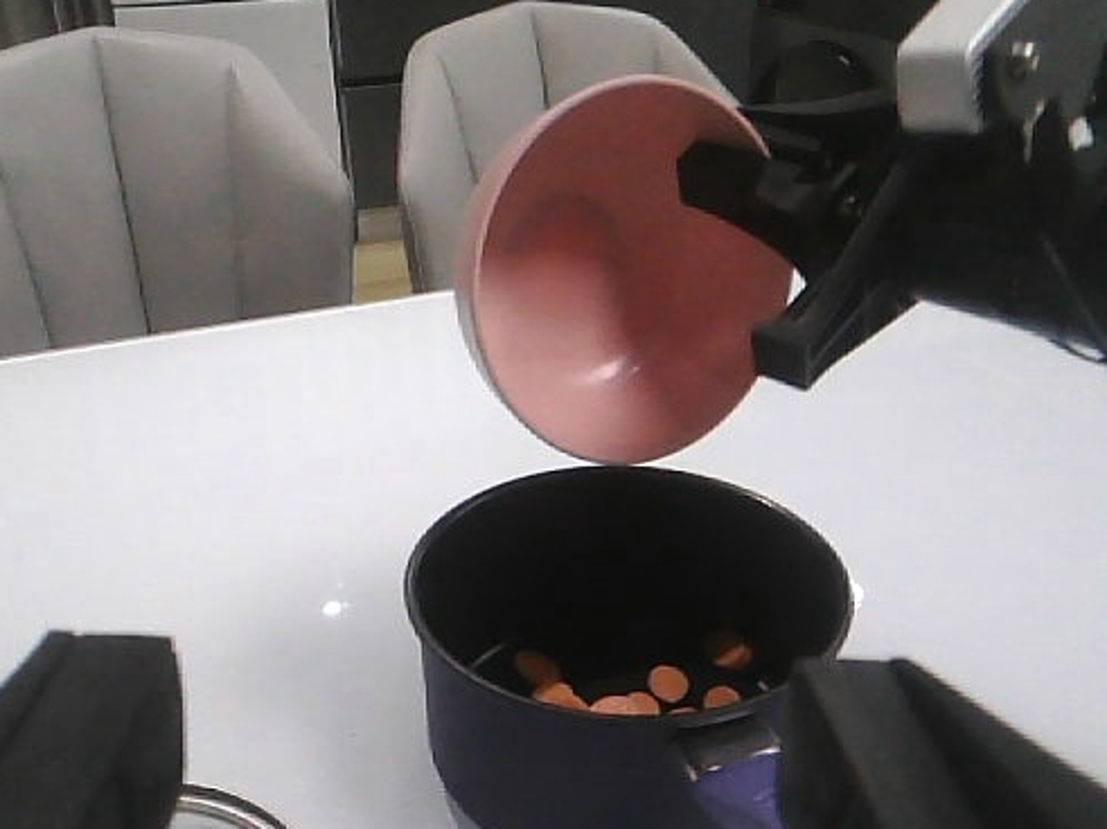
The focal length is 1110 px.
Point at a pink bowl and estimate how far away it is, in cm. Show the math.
Position in the image: (614, 298)
Edges: (582, 93), (661, 454)
Apparent span = √((661 − 582)² + (454 − 93)²) = 370 px
Real span ≈ 13.1 cm
Depth = focal length × real span ÷ apparent span = 1110 × 13.1 ÷ 370 = 39.3 cm
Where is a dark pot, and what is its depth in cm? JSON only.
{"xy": [609, 568], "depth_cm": 51.6}
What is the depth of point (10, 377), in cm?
83.0
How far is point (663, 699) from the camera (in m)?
0.48
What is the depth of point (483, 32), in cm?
132.7
